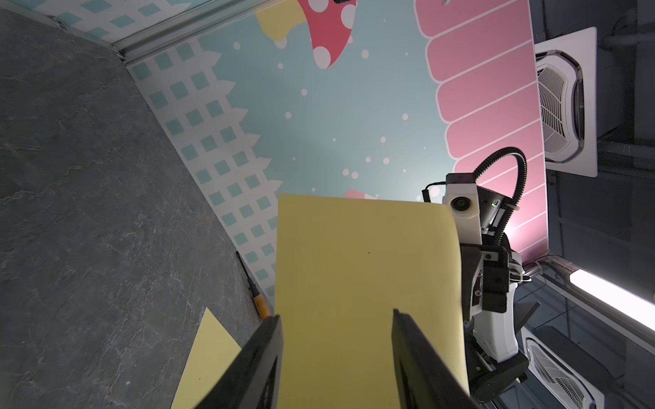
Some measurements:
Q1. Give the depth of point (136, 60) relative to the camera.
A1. 19.6 inches or so.

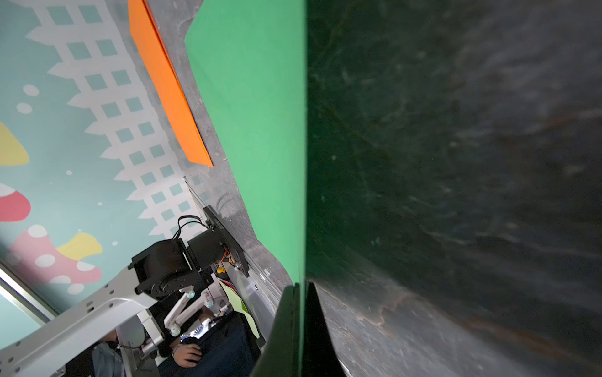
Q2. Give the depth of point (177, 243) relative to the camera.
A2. 15.3 inches or so.

